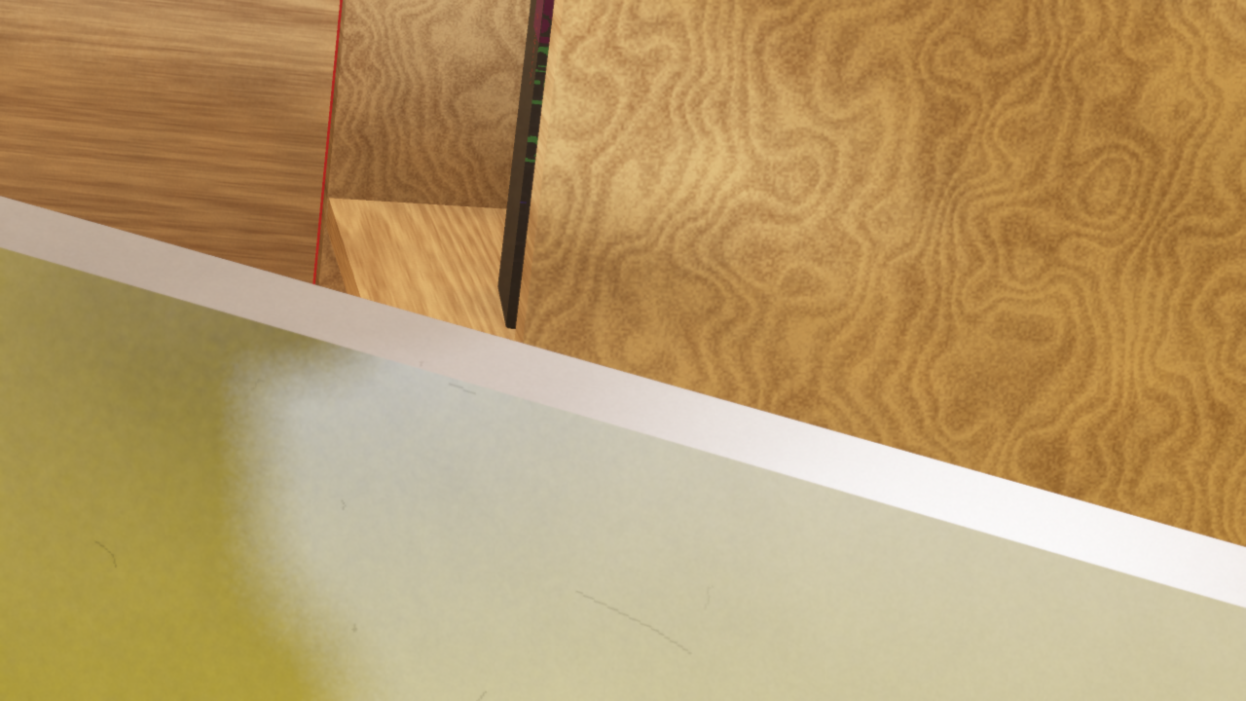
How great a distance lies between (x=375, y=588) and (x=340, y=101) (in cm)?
62.2

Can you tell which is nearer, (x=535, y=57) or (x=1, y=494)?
(x=1, y=494)

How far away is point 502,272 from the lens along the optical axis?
101.7 cm

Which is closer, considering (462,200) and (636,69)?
(636,69)

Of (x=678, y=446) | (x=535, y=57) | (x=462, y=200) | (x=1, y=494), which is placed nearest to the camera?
(x=678, y=446)

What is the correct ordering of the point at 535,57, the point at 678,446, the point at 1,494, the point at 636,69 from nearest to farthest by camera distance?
the point at 678,446 < the point at 1,494 < the point at 636,69 < the point at 535,57

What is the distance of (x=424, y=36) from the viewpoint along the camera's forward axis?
1083 mm

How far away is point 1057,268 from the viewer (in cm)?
75.4

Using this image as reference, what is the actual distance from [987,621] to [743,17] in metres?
0.305

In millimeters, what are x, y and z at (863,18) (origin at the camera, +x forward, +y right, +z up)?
(724, 53, 73)

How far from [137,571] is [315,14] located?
1.978 ft

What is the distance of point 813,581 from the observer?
0.445 meters

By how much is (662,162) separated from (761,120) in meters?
0.024

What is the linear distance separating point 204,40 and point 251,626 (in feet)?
2.016

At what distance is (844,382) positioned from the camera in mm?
754

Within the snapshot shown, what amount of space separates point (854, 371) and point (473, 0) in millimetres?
363

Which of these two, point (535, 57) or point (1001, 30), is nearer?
point (1001, 30)

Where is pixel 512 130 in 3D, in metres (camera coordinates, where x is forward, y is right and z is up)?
(1.099, -0.037, 0.073)

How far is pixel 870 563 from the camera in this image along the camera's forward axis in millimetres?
440

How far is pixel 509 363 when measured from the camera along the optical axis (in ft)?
1.542

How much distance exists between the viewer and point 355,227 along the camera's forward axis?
107.0 centimetres

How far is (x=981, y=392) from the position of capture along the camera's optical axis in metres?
0.761

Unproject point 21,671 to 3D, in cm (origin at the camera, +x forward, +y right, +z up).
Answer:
(50.9, -9.2, -4.9)
